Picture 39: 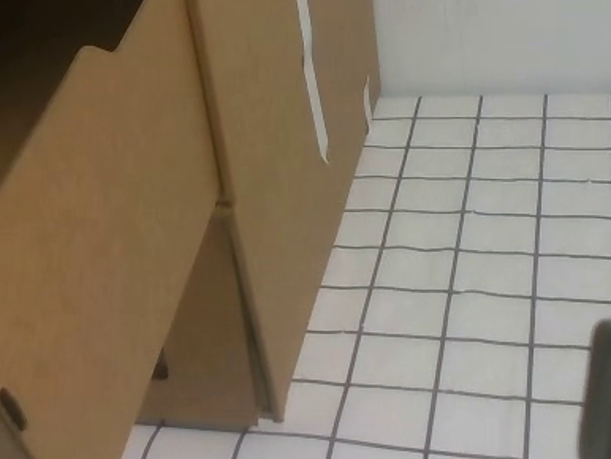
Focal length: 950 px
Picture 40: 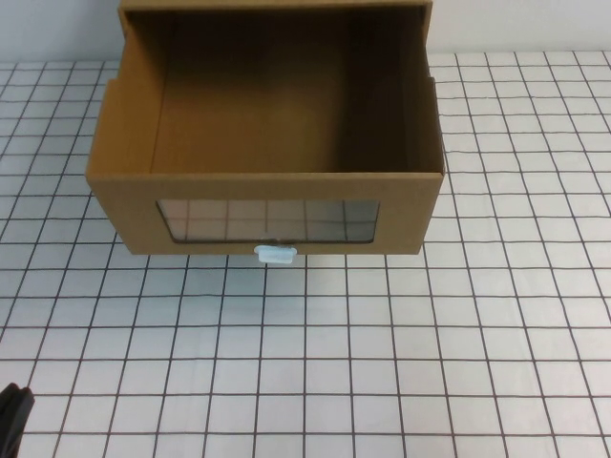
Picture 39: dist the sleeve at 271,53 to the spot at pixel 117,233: 7 in
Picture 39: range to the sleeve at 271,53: 18 in
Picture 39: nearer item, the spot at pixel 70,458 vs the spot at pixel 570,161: the spot at pixel 70,458
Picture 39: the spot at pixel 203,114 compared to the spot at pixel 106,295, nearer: the spot at pixel 106,295
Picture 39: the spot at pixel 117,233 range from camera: 13 in
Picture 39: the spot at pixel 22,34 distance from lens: 20 in
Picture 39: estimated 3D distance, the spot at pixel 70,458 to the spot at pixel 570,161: 18 in
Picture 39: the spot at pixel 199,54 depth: 15 in
